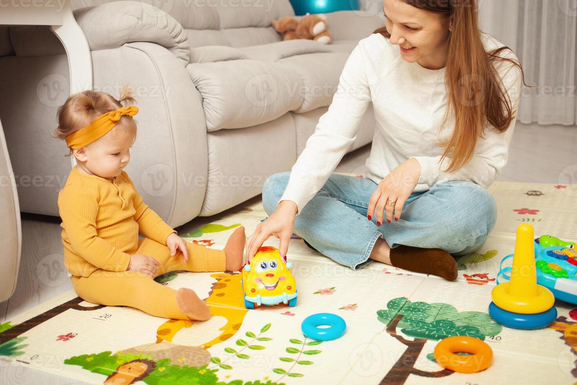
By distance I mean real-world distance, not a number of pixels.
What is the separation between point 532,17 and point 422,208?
84.3 inches

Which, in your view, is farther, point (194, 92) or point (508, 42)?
point (508, 42)

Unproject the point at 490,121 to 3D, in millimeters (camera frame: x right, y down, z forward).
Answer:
(383, -135, 987)

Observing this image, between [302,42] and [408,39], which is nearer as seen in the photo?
[408,39]

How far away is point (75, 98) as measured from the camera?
0.98m

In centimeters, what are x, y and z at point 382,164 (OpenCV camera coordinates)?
(21, -6, 116)

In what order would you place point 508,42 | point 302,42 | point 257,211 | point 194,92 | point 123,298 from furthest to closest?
point 508,42
point 302,42
point 257,211
point 194,92
point 123,298

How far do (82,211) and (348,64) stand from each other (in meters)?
0.61

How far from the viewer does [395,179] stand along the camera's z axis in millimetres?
962

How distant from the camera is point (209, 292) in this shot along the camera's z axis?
1008 mm

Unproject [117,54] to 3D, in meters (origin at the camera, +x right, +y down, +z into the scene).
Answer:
(-0.40, -0.32, 1.22)

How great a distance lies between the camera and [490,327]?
83cm

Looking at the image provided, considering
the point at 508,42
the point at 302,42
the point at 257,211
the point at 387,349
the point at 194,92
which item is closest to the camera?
the point at 387,349

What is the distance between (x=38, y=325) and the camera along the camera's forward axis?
0.90 m

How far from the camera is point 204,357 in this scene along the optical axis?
778mm

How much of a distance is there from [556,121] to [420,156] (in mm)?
2047

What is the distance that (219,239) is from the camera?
1295 mm

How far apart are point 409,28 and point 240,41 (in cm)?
160

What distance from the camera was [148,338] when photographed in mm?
842

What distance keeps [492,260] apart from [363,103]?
0.43 m

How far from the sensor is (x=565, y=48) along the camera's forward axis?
2629 millimetres

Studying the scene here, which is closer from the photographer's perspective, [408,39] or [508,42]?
[408,39]

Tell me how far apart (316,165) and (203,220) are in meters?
0.56
